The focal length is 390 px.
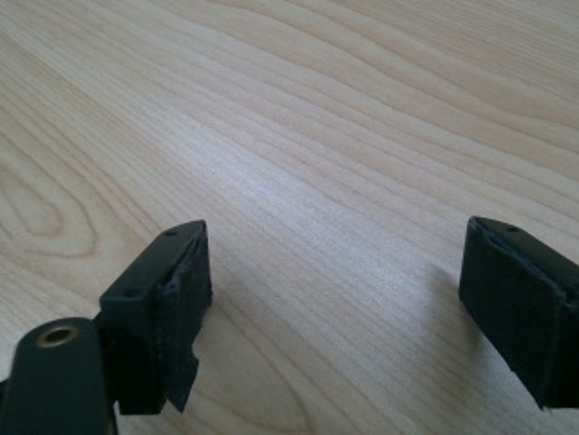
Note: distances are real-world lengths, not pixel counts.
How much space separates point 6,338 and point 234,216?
0.067 metres

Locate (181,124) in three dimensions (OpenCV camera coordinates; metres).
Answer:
(-0.037, -0.033, 0.139)

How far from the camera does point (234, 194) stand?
0.404 feet

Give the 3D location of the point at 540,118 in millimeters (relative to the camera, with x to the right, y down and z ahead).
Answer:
(88, -35, 134)

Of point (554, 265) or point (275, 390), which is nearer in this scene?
point (554, 265)

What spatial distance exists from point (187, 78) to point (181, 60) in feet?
0.036

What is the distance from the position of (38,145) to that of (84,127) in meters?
0.016

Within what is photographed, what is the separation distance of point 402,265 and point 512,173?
51 millimetres

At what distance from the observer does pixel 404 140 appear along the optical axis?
0.131 metres

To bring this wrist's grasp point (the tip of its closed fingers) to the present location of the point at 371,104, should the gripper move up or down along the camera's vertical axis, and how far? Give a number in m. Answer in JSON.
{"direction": "up", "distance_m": 0.047}

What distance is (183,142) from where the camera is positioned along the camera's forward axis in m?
0.134

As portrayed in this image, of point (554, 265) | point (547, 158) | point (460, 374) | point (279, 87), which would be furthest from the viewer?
point (279, 87)

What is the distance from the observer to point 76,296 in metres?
0.109

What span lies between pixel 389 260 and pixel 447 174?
3.7 centimetres

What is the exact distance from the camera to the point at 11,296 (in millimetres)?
110

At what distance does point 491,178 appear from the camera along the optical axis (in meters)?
0.123

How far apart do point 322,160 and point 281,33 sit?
0.068m

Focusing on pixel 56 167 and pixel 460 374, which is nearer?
pixel 460 374

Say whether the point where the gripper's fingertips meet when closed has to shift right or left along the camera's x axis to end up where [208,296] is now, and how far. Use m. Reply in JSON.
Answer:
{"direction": "left", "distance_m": 0.034}

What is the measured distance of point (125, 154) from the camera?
133 mm

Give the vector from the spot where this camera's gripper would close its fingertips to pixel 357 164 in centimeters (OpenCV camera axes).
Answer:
(0.9, -2.4, 1.5)

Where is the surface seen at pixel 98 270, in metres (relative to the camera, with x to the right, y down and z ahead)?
(-0.054, 0.015, 0.112)

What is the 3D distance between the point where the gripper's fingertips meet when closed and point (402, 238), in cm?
2.0

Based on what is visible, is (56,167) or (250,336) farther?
(56,167)

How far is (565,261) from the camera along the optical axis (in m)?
0.067

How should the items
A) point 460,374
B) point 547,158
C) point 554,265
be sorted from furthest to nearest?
point 547,158
point 460,374
point 554,265

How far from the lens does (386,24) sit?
0.536ft
